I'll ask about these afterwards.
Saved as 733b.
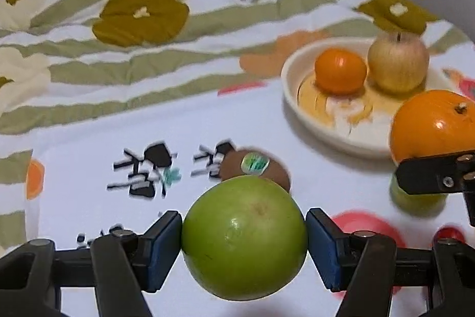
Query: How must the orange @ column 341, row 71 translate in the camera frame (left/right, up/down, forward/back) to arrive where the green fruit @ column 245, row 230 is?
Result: 10.5 centimeters to the left, then 10.0 centimeters down, then 26.9 centimeters back
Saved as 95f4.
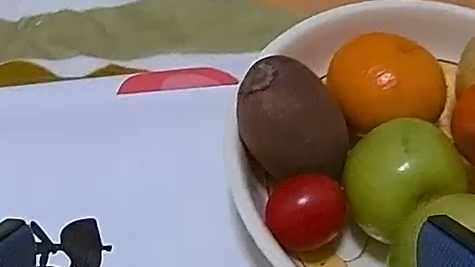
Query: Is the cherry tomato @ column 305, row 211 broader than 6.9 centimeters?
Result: no
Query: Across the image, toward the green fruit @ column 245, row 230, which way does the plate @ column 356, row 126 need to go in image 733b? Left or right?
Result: left
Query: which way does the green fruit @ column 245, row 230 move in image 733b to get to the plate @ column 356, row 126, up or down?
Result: up
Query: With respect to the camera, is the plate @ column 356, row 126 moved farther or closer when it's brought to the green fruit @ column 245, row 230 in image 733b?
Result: closer
